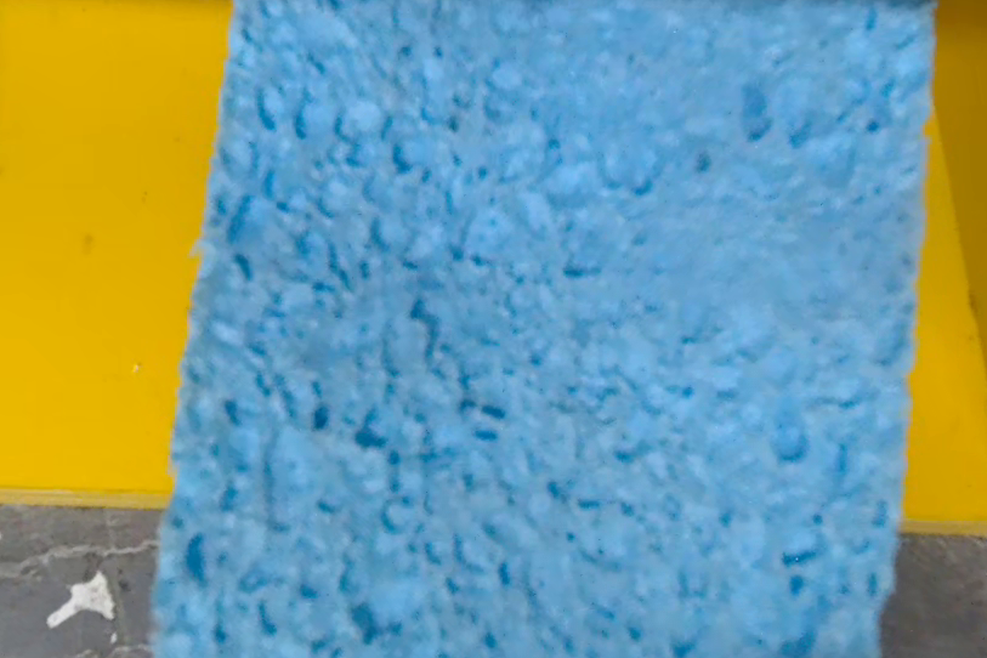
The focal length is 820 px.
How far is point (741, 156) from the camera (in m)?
0.084
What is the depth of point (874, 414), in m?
0.083
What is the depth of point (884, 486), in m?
0.083
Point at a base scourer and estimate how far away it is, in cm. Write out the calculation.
Location: (539, 442)
Edge pixels: (174, 459), (896, 516)
Size in pixels = √((896 − 174)² + (516 − 459)²) = 724 px
Real size ≈ 7.2 cm
Distance = focal length × real size ÷ size in pixels = 820 × 7.2 ÷ 724 = 8.2 cm
